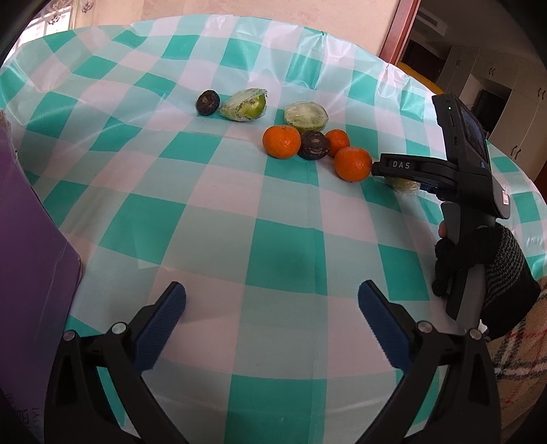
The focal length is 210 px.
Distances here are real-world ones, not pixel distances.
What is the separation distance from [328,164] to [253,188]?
110 mm

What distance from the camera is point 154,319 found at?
72 millimetres

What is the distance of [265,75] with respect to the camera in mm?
282

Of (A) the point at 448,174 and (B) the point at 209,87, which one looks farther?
(B) the point at 209,87

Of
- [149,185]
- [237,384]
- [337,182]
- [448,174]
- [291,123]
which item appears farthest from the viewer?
[291,123]

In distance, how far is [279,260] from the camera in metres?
0.146

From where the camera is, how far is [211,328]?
0.107 m

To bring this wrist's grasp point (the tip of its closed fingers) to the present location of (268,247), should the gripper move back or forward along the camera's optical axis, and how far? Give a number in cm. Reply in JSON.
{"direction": "forward", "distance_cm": 2.0}

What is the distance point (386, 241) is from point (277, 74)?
0.979 ft

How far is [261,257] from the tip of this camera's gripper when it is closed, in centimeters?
2.0

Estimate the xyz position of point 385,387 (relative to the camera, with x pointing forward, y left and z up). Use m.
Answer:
(0.096, -0.077, -0.112)

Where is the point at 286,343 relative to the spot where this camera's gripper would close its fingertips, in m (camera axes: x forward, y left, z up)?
(-0.020, -0.008, -0.035)

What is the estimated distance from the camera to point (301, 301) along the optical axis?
0.130 metres

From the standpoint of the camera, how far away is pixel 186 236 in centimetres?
14.1

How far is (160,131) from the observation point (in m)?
0.220

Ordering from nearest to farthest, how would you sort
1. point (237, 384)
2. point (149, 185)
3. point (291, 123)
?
1. point (237, 384)
2. point (149, 185)
3. point (291, 123)

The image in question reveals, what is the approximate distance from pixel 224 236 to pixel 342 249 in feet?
0.306

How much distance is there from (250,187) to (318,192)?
0.068 metres

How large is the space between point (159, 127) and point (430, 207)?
0.403 metres

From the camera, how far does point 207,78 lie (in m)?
0.264

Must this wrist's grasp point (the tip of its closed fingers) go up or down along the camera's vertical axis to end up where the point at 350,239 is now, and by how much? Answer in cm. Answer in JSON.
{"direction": "up", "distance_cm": 2.2}

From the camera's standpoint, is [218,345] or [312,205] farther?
[312,205]

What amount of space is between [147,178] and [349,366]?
221 mm

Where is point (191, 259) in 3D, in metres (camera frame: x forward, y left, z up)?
(0.131, 0.053, -0.023)

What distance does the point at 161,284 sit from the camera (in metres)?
0.115

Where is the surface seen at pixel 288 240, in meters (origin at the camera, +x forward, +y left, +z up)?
(0.159, -0.012, -0.012)
